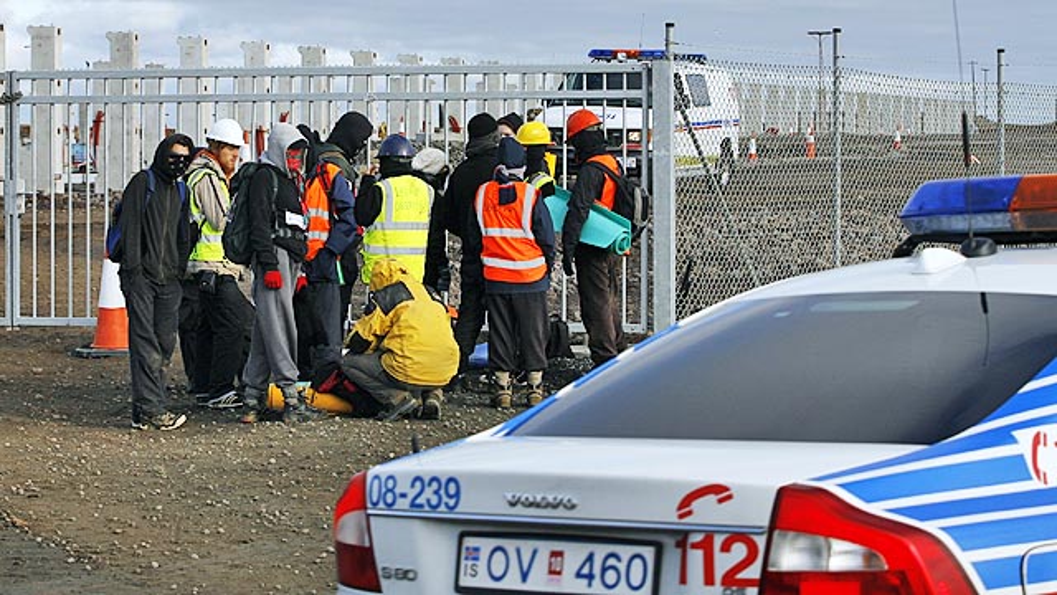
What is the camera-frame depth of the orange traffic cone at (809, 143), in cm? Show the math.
Opposite edges: (809, 125), (811, 159)
Real size across the view ~ 29.3 cm
Apparent size = sqrt((811 - 809)**2 + (159 - 125)**2) = 34 px
Focal length ~ 1980 px
Depth = focal length * real size / apparent size = 1980 * 29.3 / 34 = 1706.3 cm
